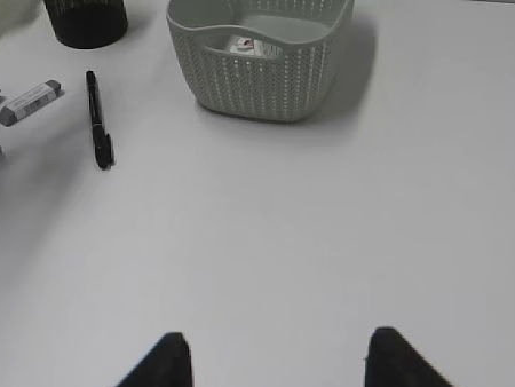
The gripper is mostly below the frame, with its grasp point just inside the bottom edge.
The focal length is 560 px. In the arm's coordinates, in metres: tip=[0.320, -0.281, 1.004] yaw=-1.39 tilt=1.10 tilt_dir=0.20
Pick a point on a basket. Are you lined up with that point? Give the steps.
Basket: pixel (255, 57)
Going straight down, the gripper lands: below the image
Error right in the image ≈ -0.019 m
Error up in the image ≈ 0.353 m
Image right, in the arm's axes = (cos(yaw), sin(yaw)) = (cos(-1.39), sin(-1.39)) = (0.180, -0.984)
Image up, in the arm's axes = (-sin(yaw), cos(yaw)) = (0.984, 0.180)
Move = error right × image right + error up × image up = -0.019 × (0.180, -0.984) + 0.353 × (0.984, 0.180) = (0.344, 0.082) m
New position = tip + move = (0.320, -0.281) + (0.344, 0.082) = (0.664, -0.199) m
Distance to move = √(0.344² + 0.082²) = 0.354 m
Lined up (within 0.02 m)? 0.354 ≥ 0.02, so no
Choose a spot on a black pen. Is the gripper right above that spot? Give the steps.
Black pen: pixel (103, 143)
Going straight down, the gripper lands: below the image
Error right in the image ≈ -0.153 m
Error up in the image ≈ 0.325 m
Image right, in the arm's axes = (cos(yaw), sin(yaw)) = (cos(-1.39), sin(-1.39)) = (0.180, -0.984)
Image up, in the arm's axes = (-sin(yaw), cos(yaw)) = (0.984, 0.180)
Move = error right × image right + error up × image up = -0.153 × (0.180, -0.984) + 0.325 × (0.984, 0.180) = (0.292, 0.209) m
New position = tip + move = (0.320, -0.281) + (0.292, 0.209) = (0.612, -0.072) m
Distance to move = √(0.292² + 0.209²) = 0.359 m
Lined up (within 0.02 m)? 0.359 ≥ 0.02, so no
